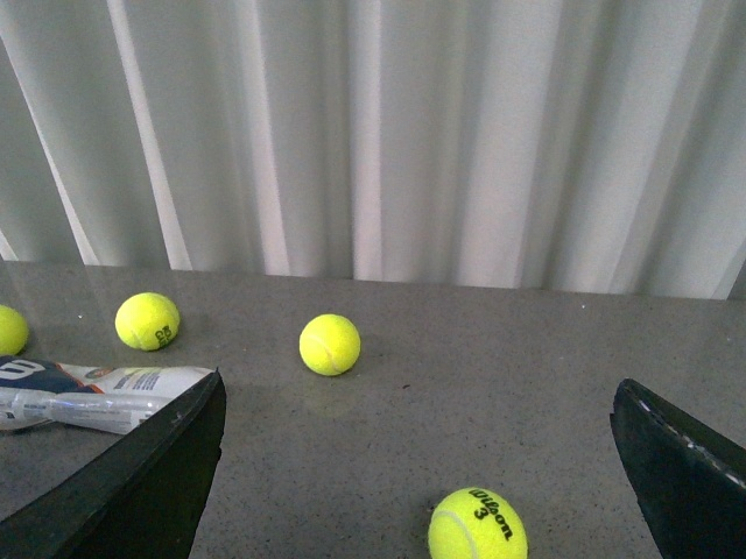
To line up with the can near (94, 390), the gripper must shift left.
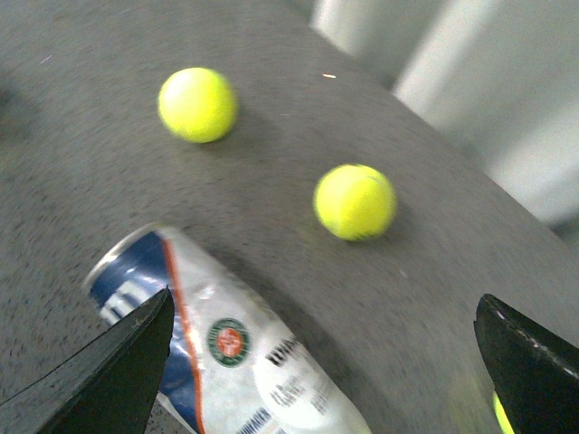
To line up with the can near (227, 353), the gripper must shift left.
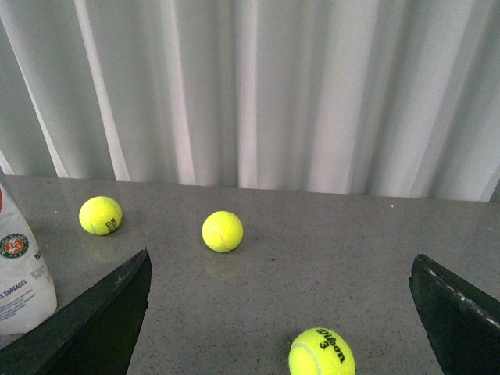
To line up with the wilson-marked ball, the gripper must shift right.
